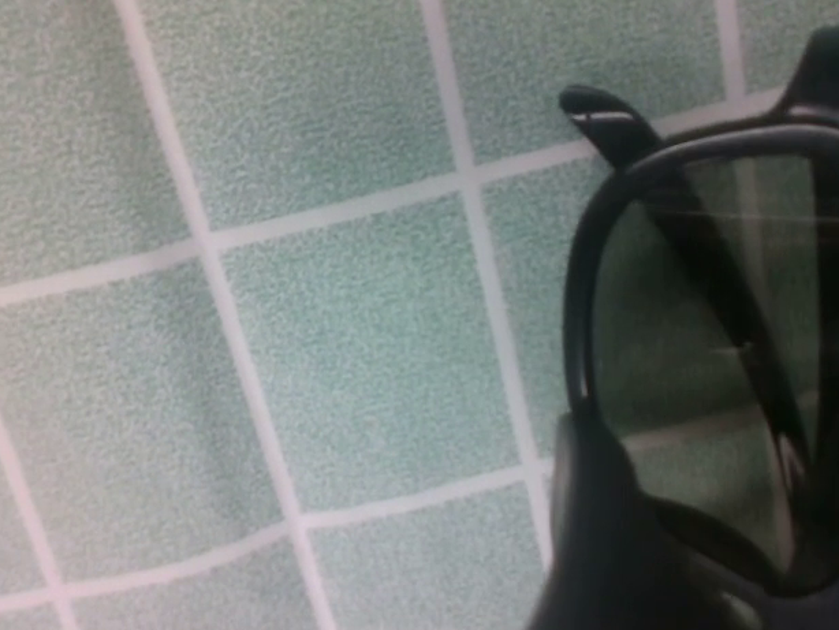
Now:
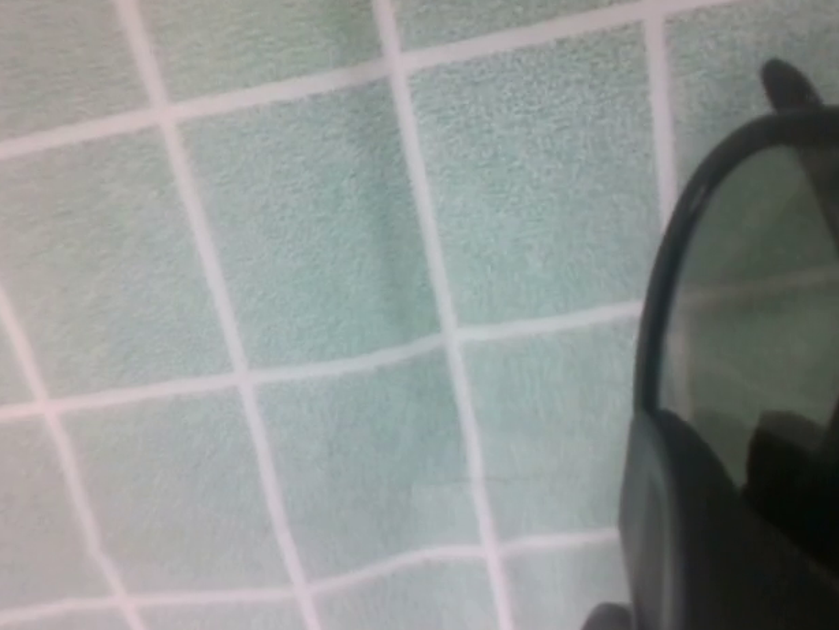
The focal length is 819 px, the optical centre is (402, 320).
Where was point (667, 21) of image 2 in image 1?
[485, 190]
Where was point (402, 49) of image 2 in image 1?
[211, 229]
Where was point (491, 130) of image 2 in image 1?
[315, 307]
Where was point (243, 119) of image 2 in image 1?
[37, 310]
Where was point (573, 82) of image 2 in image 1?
[395, 255]
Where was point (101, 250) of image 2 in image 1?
out of view
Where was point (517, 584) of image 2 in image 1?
out of view
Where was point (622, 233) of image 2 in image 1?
[466, 403]
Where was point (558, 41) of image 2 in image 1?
[374, 216]
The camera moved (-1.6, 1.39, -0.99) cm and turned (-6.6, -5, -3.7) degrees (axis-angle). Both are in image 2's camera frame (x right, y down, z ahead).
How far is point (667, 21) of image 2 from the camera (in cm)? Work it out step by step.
Match in image 1: (485, 190)
Lens distortion: small
With the camera's turn undone = (485, 190) rotated by (6.6, 5, 3.7) degrees = (573, 97)
Parallax in x = 573 - 667 = -94 px
Pixels from centre = 573 - 402 = 171 px
Depth = (focal length × move right - pixels from centre × move ahead) / parallax = (819 × (-1.6) - 171 × (-0.99)) / (-94) = (-1310.4 - (-169.29)) / (-94) = -1141.11 / (-94) = 12.1 cm
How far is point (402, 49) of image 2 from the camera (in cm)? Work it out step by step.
Match in image 1: (211, 229)
Lens distortion: small
With the camera's turn undone = (211, 229) rotated by (6.6, 5, 3.7) degrees = (291, 124)
Parallax in x = 291 - 402 = -111 px
Pixels from centre = 291 - 402 = -111 px
Depth = (focal length × move right - pixels from centre × move ahead) / parallax = (819 × (-1.6) - (-111) × (-0.99)) / (-111) = (-1310.4 - 109.89) / (-111) = -1420.29 / (-111) = 12.8 cm
